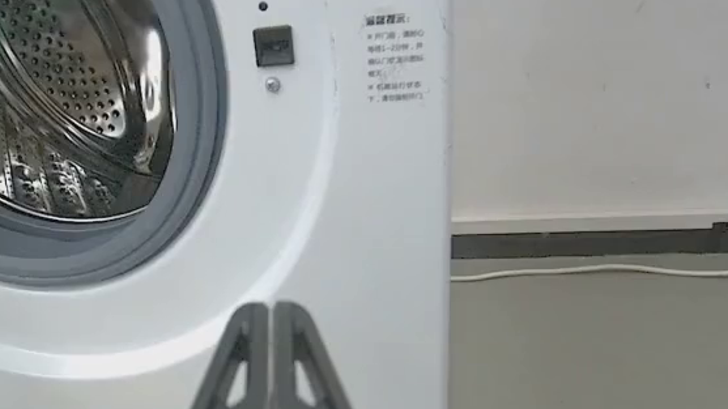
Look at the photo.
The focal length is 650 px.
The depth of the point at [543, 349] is 84.0 cm.
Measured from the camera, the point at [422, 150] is 37.5 cm away.
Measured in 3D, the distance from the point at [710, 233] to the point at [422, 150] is 73.9 cm.
